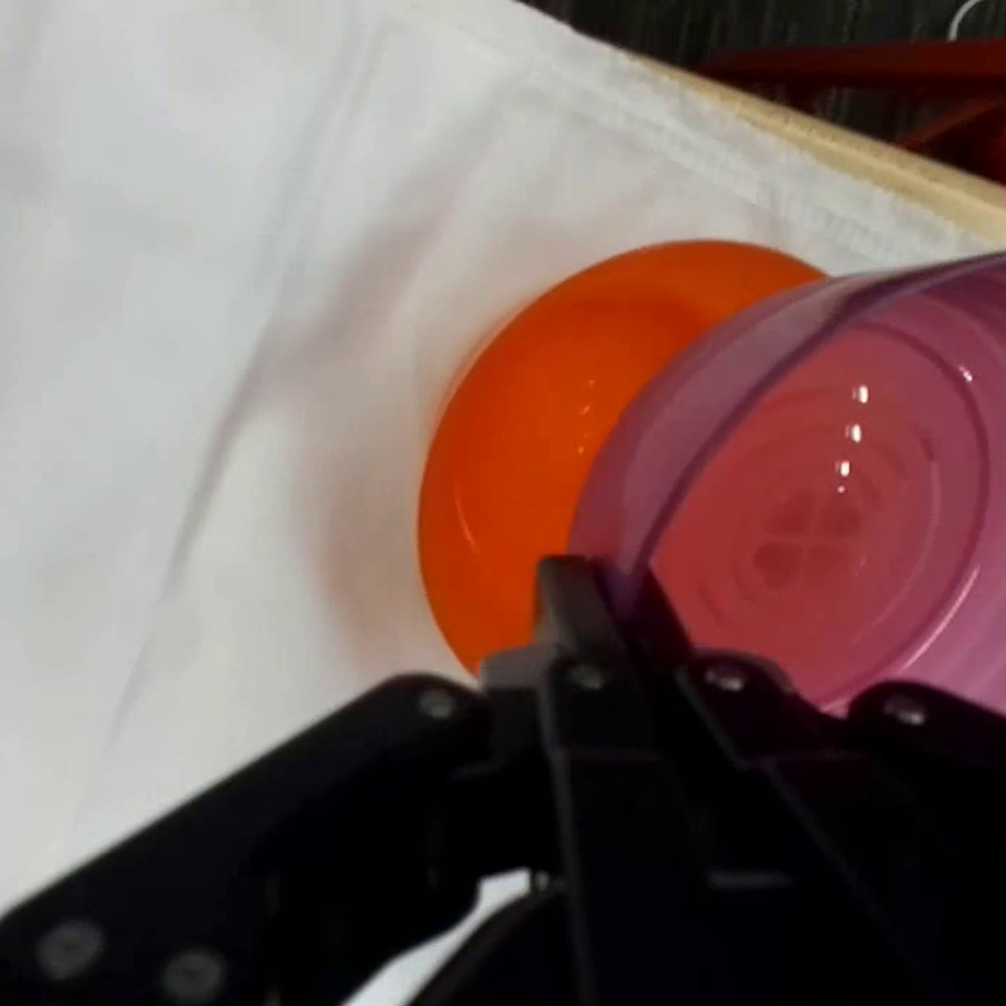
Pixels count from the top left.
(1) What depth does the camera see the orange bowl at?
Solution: 26.3 centimeters
